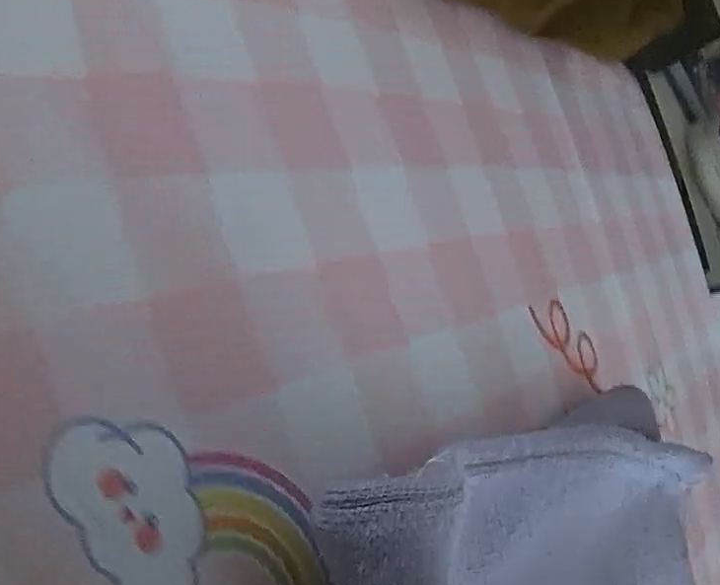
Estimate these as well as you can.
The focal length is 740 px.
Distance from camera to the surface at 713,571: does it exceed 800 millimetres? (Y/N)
N
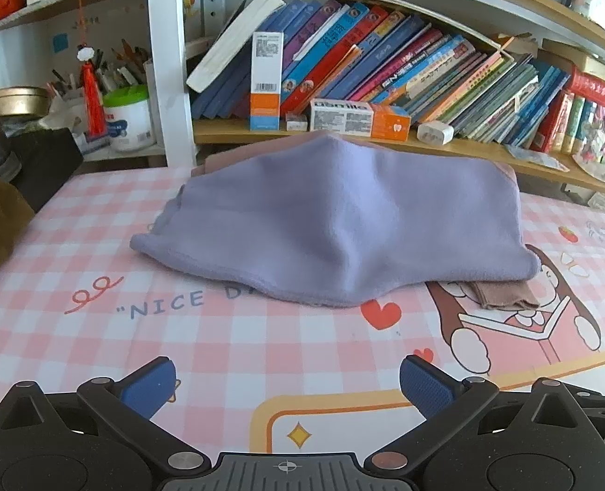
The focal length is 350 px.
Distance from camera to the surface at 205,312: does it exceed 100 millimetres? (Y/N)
Y
